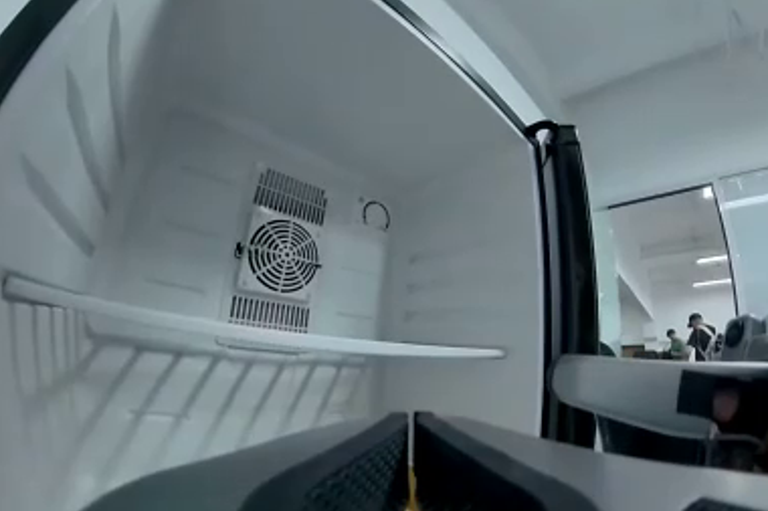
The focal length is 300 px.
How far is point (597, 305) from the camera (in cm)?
27.6
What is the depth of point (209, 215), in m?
0.278
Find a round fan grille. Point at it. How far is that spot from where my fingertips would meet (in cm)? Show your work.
Where the fingertips would meet: pixel (424, 406), depth ≈ 11.0 cm
Round fan grille: pixel (283, 251), depth ≈ 32.6 cm
Ahead = object depth - fingertip depth = 32.6 - 11.0 = 21.6 cm
Right of the fingertips ≈ -14.1 cm
Down from the fingertips ≈ -7.1 cm
Total distance = sqrt(ahead^2 + right^2 + down^2) = sqrt(21.6^2 + (-14.1)^2 + (-7.1)^2) = 26.8 cm
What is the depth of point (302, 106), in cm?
28.3
